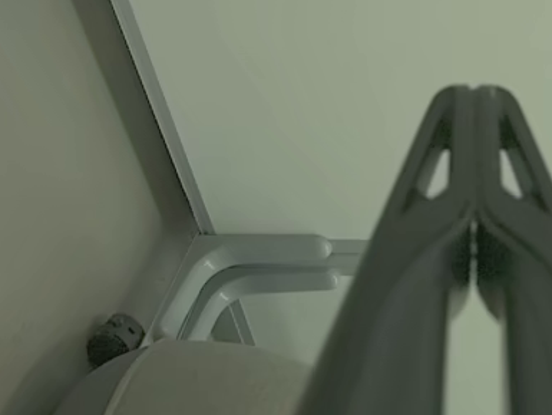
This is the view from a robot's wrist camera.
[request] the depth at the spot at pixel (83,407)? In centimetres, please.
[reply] 78.3
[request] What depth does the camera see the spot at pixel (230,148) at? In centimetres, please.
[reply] 89.6
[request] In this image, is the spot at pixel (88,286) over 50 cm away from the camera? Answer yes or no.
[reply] yes
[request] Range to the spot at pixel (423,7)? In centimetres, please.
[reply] 68.2
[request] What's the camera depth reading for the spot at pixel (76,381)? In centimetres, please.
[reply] 90.5
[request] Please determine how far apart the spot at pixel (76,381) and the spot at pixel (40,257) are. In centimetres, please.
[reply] 16.3
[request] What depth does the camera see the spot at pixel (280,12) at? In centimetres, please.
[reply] 73.5
